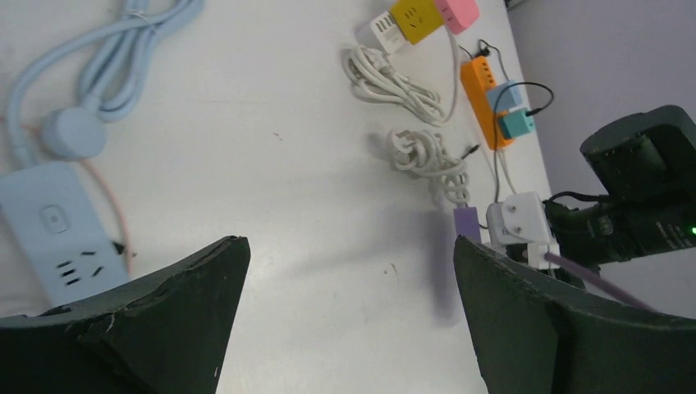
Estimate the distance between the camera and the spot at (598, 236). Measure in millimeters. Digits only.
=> 323
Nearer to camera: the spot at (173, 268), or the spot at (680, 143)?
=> spot at (173, 268)
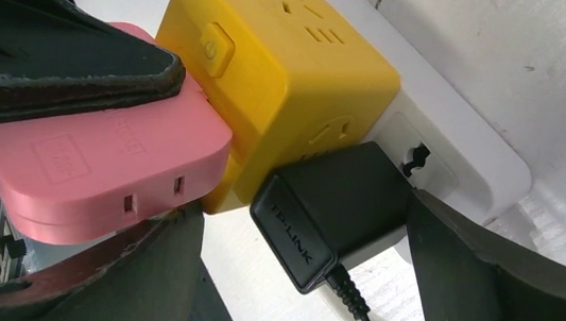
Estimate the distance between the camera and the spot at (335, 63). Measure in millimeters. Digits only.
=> 125
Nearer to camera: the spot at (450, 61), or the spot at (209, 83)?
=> spot at (209, 83)
